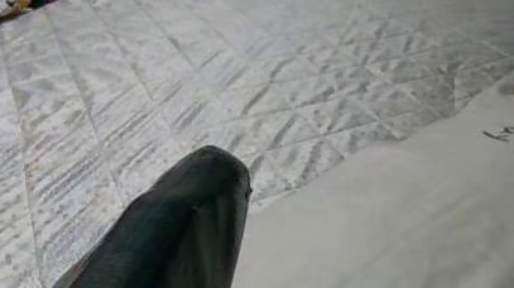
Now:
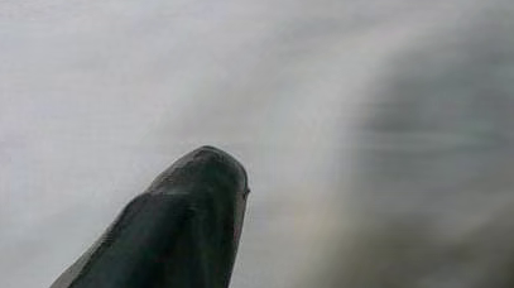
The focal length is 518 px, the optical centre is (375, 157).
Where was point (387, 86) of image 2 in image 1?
out of view
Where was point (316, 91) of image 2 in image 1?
out of view
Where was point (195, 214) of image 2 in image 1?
on the gripper
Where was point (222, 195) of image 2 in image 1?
on the gripper
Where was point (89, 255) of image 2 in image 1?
on the gripper
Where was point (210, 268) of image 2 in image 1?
on the gripper
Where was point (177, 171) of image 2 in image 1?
on the gripper
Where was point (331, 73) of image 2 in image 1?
out of view
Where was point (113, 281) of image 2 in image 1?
on the gripper
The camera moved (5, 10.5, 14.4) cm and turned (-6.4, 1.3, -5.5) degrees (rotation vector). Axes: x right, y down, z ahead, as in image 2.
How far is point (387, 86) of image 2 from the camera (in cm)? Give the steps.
In image 1: out of view, so can't triangulate
Depth by eye ~ 17.6 cm
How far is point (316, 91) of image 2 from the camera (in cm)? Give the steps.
In image 1: out of view, so can't triangulate
Depth by eye ~ 16.6 cm
